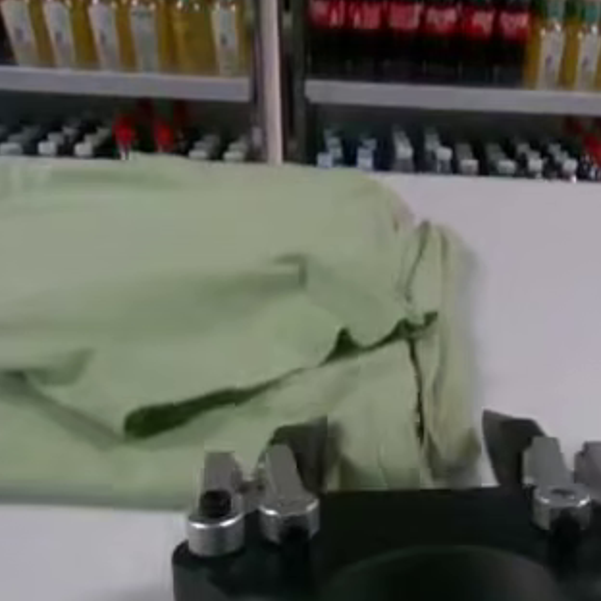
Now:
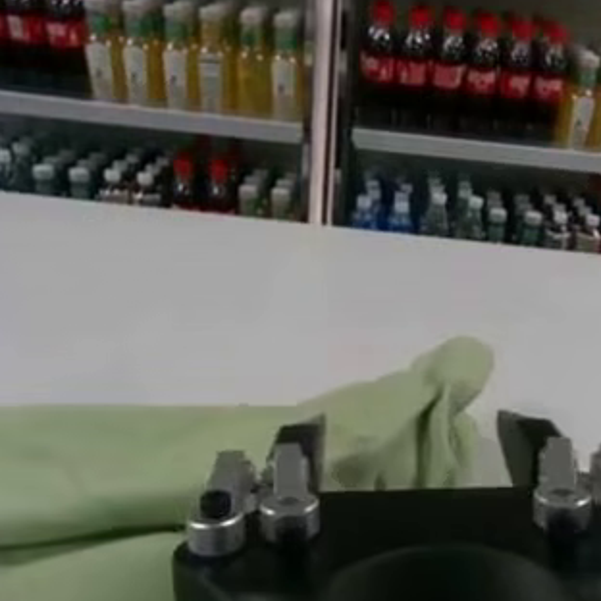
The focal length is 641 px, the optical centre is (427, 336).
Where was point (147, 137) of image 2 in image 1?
[82, 106]
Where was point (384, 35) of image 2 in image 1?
out of view
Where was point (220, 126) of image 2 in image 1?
[160, 86]
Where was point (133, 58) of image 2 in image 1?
[56, 16]
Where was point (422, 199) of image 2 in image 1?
[387, 154]
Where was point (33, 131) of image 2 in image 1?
out of view
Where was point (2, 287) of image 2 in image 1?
out of view
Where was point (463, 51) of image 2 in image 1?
out of view
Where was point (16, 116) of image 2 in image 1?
out of view
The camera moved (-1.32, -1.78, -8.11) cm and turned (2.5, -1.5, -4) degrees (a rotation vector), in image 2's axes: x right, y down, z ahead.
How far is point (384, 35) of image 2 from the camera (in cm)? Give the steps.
Match in image 1: out of view, so can't triangulate
Depth ≈ 125.4 cm
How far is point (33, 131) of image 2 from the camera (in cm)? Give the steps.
Match in image 1: out of view, so can't triangulate
Depth ≈ 149.9 cm
